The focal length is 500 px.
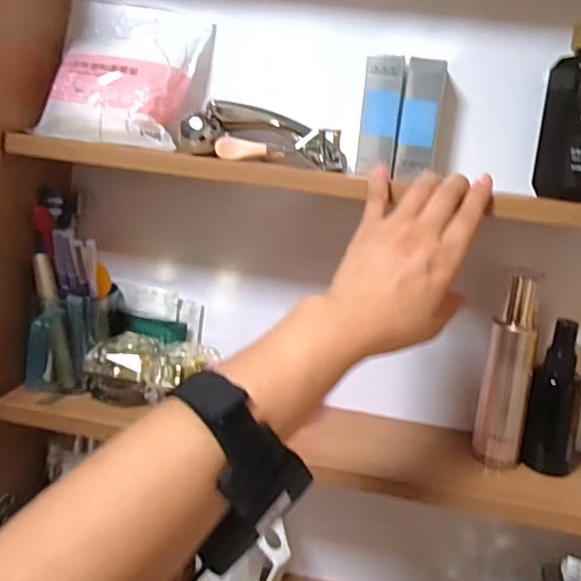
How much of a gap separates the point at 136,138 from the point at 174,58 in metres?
0.088

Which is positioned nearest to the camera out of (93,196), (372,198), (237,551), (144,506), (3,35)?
(144,506)

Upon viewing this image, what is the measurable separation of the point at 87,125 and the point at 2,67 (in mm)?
76

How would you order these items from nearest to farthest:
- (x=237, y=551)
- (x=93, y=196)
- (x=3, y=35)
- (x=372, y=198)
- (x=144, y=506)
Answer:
(x=144, y=506)
(x=237, y=551)
(x=372, y=198)
(x=3, y=35)
(x=93, y=196)

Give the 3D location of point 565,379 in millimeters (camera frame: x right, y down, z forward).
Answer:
(244, 78, 441)

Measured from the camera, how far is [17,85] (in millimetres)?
442

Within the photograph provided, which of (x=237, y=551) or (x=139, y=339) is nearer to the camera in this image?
(x=237, y=551)

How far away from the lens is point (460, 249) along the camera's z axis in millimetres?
334

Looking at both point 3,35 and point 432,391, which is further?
point 432,391

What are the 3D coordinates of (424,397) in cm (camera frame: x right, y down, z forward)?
(13.5, 10.4, 51.4)

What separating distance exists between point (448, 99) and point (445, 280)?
20.1 cm

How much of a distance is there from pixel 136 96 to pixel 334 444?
0.360 metres

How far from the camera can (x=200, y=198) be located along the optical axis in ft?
1.698

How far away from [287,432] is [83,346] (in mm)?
314

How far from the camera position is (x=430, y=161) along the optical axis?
431 mm

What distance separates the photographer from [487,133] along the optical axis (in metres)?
0.442

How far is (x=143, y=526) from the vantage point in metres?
0.232

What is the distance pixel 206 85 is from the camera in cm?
48.4

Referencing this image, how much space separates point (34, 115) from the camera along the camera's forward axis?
469 millimetres

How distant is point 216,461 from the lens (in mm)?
251

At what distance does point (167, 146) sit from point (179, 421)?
0.287 metres

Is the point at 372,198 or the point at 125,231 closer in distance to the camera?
the point at 372,198

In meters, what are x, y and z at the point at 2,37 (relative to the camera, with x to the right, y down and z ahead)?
(-0.236, -0.210, 0.414)
